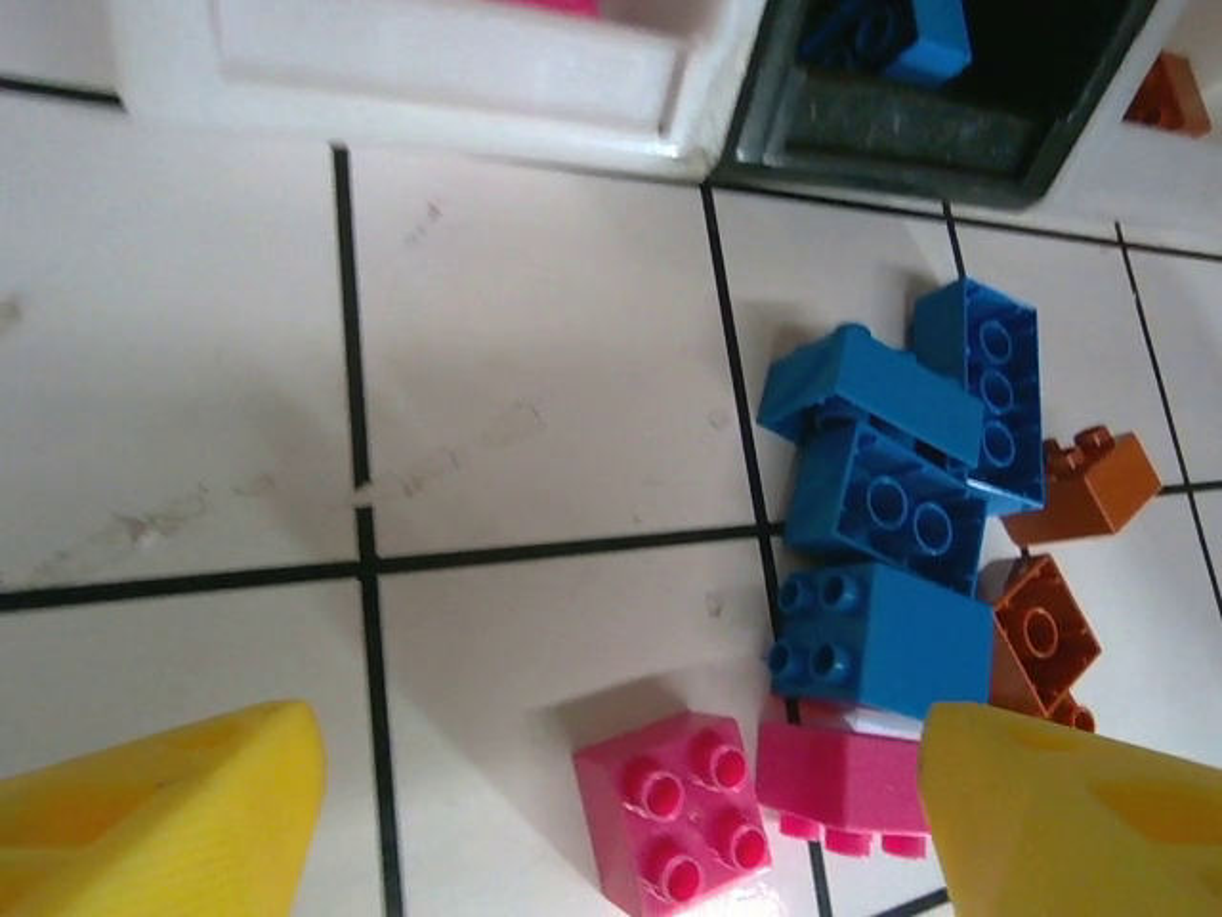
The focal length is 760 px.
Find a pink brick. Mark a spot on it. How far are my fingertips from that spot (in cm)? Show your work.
Where the fingertips would meet: pixel (618, 738), depth ≈ 9.4 cm
Pink brick: pixel (674, 818), depth ≈ 15.0 cm
Forward = object depth − fingertip depth = 15.0 − 9.4 = 5.6 cm
Right of the fingertips ≈ 1.2 cm
Down from the fingertips ≈ 3.7 cm
Straight-line distance = √(forward² + right² + down²) = √(5.6² + 1.2² + 3.7²) = 6.8 cm
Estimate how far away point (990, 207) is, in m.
0.227
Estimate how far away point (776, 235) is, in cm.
22.2
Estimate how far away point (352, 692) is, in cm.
14.9
